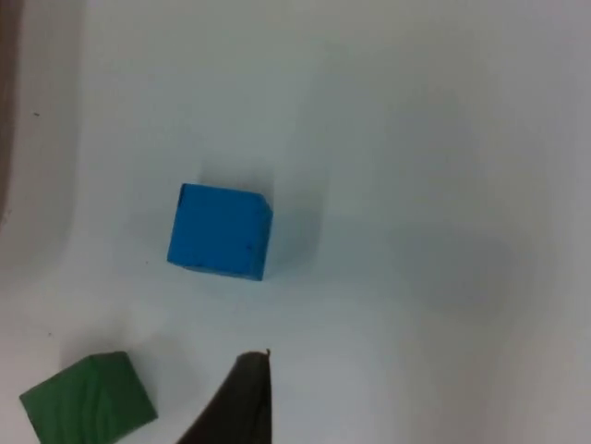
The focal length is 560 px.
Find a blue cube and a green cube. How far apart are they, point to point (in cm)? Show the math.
Blue cube: at (223, 226), depth ≈ 33.1 cm
Green cube: at (93, 402), depth ≈ 32.2 cm
Difference in the image plane ≈ 12.3 cm
Depth difference = 33.1 - 32.2 = 0.9 cm
Straight-line distance = √(difference in the image plane² + depth difference²) = √(12.3² + 0.9²) = 12.3 cm
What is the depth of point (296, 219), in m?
0.379
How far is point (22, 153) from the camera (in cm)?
40.8
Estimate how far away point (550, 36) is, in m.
0.384
